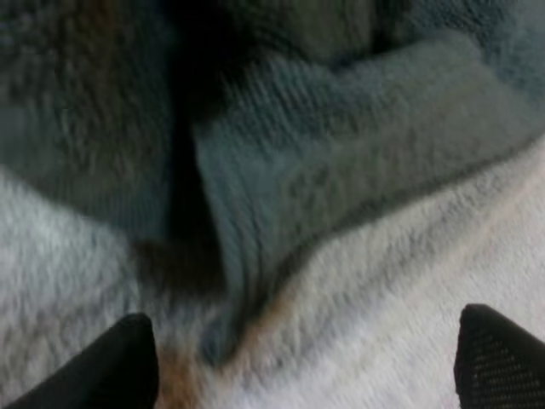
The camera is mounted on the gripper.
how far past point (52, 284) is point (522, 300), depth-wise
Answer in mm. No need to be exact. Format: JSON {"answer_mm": 138}
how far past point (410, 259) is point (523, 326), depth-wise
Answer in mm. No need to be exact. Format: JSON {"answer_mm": 60}
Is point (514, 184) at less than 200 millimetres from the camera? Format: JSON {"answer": false}
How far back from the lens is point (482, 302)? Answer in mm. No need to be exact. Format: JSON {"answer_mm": 235}
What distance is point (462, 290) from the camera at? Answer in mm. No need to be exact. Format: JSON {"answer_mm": 224}
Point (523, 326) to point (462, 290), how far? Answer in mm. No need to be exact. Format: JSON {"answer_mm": 60}
